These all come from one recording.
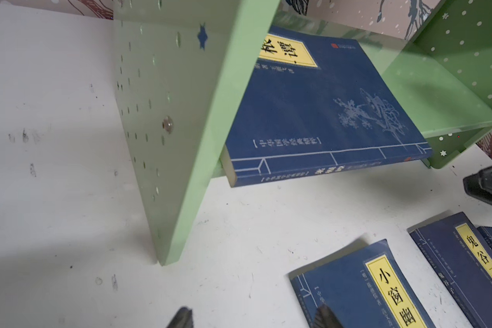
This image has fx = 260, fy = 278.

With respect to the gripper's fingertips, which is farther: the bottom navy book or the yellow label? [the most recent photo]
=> the yellow label
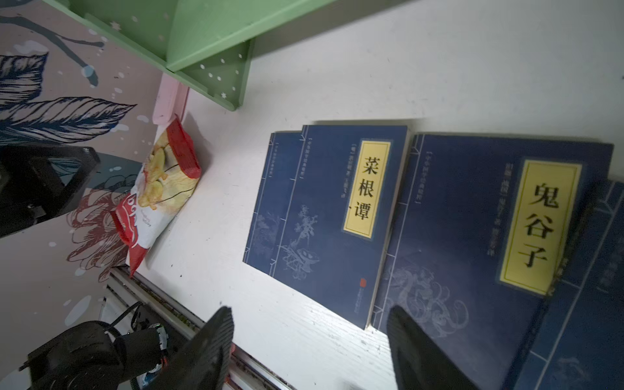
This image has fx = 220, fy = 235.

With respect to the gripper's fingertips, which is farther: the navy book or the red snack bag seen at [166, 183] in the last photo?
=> the red snack bag
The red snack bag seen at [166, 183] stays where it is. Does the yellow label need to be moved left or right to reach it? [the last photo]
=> left
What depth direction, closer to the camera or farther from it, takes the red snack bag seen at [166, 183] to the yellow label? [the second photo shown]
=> closer
